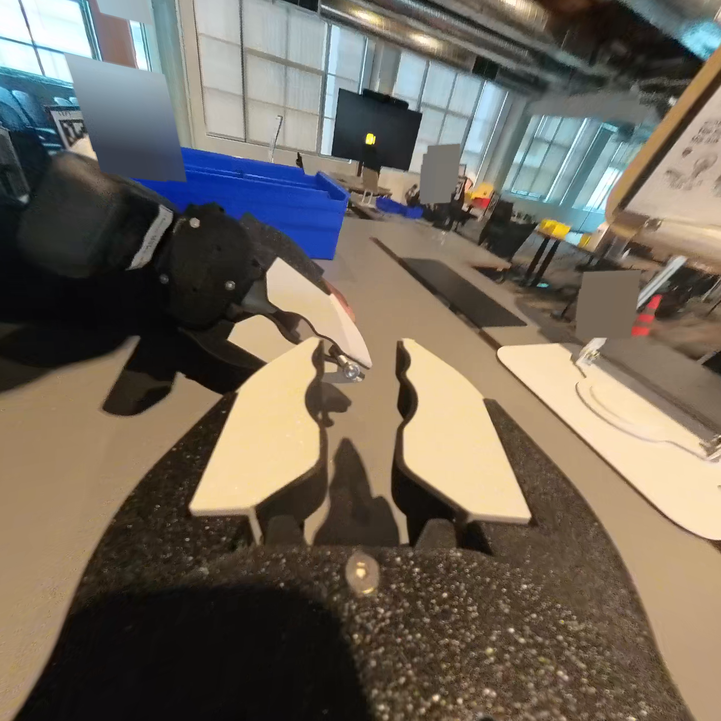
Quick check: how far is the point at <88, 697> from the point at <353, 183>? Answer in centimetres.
492.0 cm
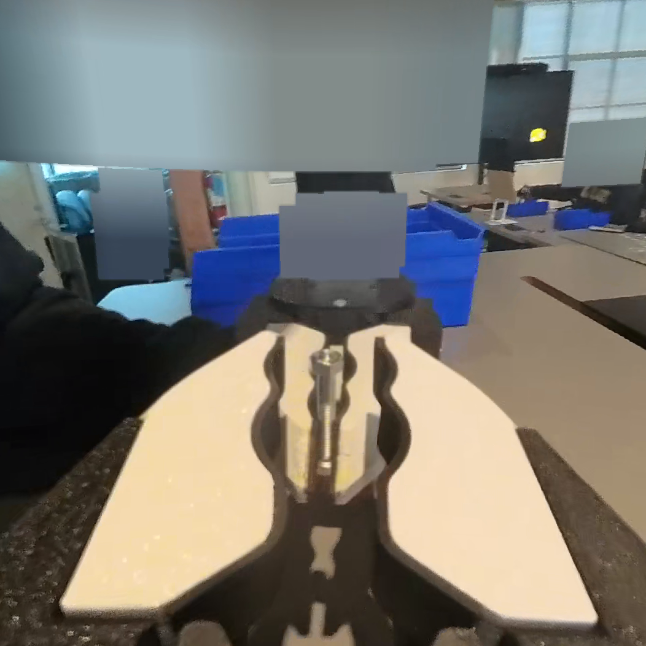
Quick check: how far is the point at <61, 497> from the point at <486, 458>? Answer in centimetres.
6.8 cm
